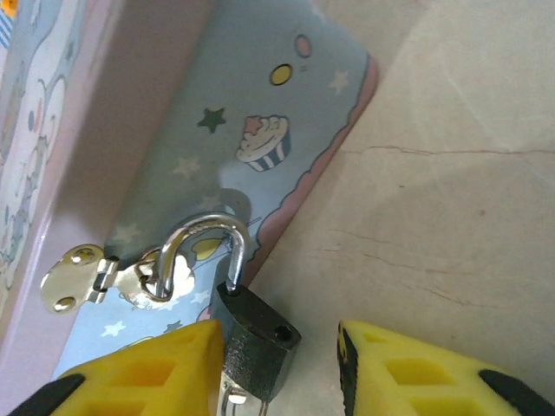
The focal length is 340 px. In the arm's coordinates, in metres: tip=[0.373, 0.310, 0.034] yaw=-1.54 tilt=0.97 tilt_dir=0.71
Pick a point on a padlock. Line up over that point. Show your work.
Padlock: pixel (256, 340)
Going straight down, the gripper lands at: (288, 336)
Error right in the image: about -0.008 m
Error up in the image: about -0.002 m
Image right, in the arm's axes = (cos(yaw), sin(yaw)) = (cos(-1.54), sin(-1.54)) = (0.031, -1.000)
Image up, in the arm's axes = (-sin(yaw), cos(yaw)) = (1.000, 0.031)
Move = error right * image right + error up * image up = -0.008 * (0.031, -1.000) + (-0.002) * (1.000, 0.031) = (-0.002, 0.008) m
Target = tip + move = (0.373, 0.310) + (-0.002, 0.008) = (0.371, 0.318) m
Distance to move = sqrt((-0.002)^2 + 0.008^2) = 0.008 m
Already lined up (within 0.02 m)? 0.008 < 0.02, so yes
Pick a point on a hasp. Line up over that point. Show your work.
Hasp: pixel (83, 282)
Going straight down, the gripper lands at: (288, 336)
Error right in the image: about -0.027 m
Error up in the image: about 0.015 m
Image right, in the arm's axes = (cos(yaw), sin(yaw)) = (cos(-1.54), sin(-1.54)) = (0.031, -1.000)
Image up, in the arm's axes = (-sin(yaw), cos(yaw)) = (1.000, 0.031)
Move = error right * image right + error up * image up = -0.027 * (0.031, -1.000) + 0.015 * (1.000, 0.031) = (0.014, 0.027) m
Target = tip + move = (0.373, 0.310) + (0.014, 0.027) = (0.387, 0.337) m
Distance to move = sqrt(0.014^2 + 0.027^2) = 0.030 m
Already lined up (within 0.02 m)? 0.030 >= 0.02, so no
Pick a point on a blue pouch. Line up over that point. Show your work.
Blue pouch: pixel (260, 95)
Going straight down, the gripper lands at: (288, 336)
Error right in the image: about 0.014 m (measured parallel to the ground, though from here the point appears left of the landing spot)
Error up in the image: about 0.059 m
Image right, in the arm's axes = (cos(yaw), sin(yaw)) = (cos(-1.54), sin(-1.54)) = (0.031, -1.000)
Image up, in the arm's axes = (-sin(yaw), cos(yaw)) = (1.000, 0.031)
Move = error right * image right + error up * image up = 0.014 * (0.031, -1.000) + 0.059 * (1.000, 0.031) = (0.059, -0.012) m
Target = tip + move = (0.373, 0.310) + (0.059, -0.012) = (0.432, 0.298) m
Distance to move = sqrt(0.059^2 + (-0.012)^2) = 0.060 m
Already lined up (within 0.02 m)? 0.060 >= 0.02, so no
